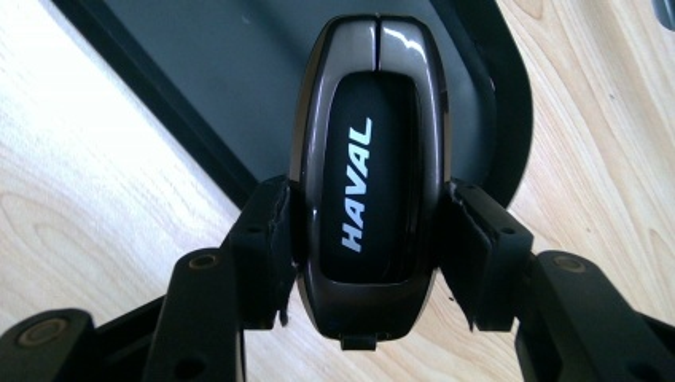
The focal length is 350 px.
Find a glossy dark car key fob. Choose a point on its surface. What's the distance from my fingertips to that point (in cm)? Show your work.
Where the fingertips would meet: pixel (364, 211), depth ≈ 11.2 cm
Glossy dark car key fob: pixel (368, 177), depth ≈ 7.9 cm
Ahead = object depth − fingertip depth = 7.9 − 11.2 = -3.3 cm
Right of the fingertips ≈ -0.2 cm
Down from the fingertips ≈ -1.0 cm
Total distance = √(ahead² + right² + down²) = √((-3.3)² + (-0.2)² + (-1.0)²) = 3.5 cm
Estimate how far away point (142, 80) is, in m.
0.171
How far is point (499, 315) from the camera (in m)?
0.071
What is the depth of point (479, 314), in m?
0.071
